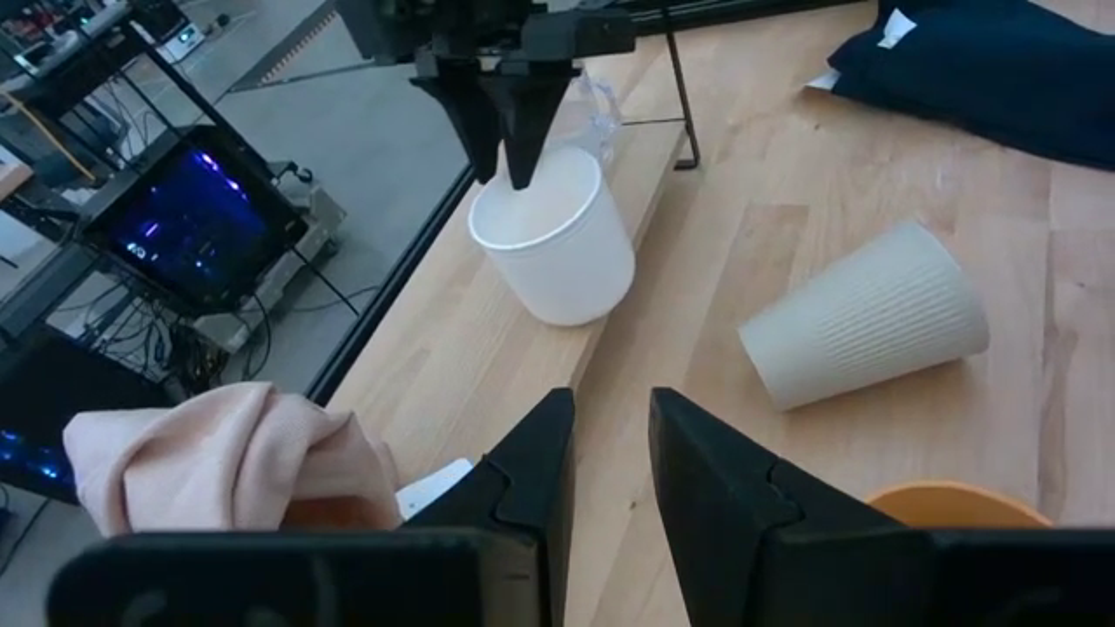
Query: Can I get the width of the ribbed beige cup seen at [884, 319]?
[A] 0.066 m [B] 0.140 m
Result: A
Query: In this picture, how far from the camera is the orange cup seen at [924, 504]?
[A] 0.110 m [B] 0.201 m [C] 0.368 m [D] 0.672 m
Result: B
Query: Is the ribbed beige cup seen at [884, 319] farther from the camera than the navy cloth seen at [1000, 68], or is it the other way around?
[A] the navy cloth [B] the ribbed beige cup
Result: A
